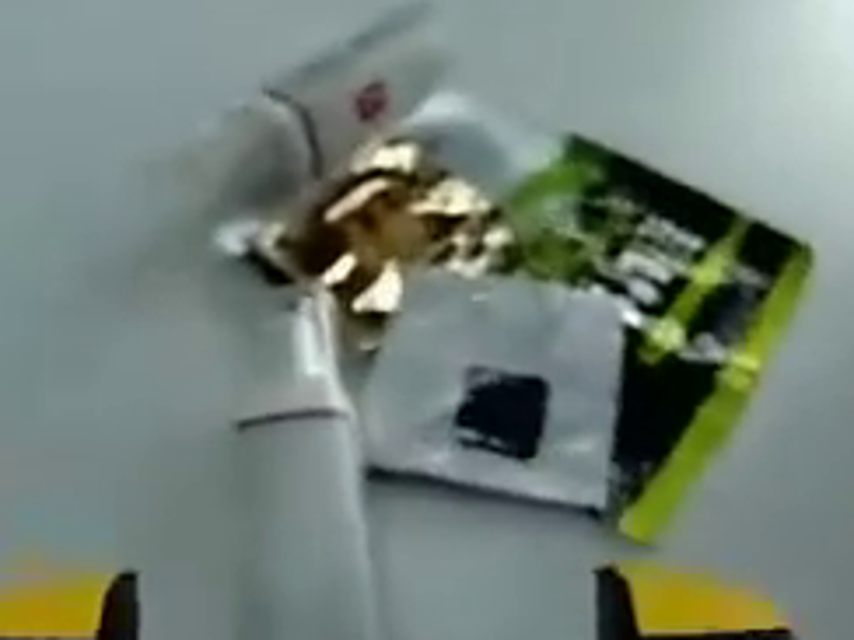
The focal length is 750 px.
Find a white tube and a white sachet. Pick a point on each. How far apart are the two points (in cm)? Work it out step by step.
White tube: pixel (306, 592), depth ≈ 13.6 cm
White sachet: pixel (498, 400), depth ≈ 18.3 cm
Difference in the image plane ≈ 5.5 cm
Depth difference = 18.3 − 13.6 = 4.7 cm
Straight-line distance = √(difference in the image plane² + depth difference²) = √(5.5² + 4.7²) = 7.2 cm
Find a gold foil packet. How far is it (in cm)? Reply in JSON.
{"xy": [379, 229], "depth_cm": 23.3}
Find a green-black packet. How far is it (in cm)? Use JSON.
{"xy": [673, 274], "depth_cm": 20.7}
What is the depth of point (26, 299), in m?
0.238
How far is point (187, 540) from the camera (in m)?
0.171
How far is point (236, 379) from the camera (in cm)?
20.5
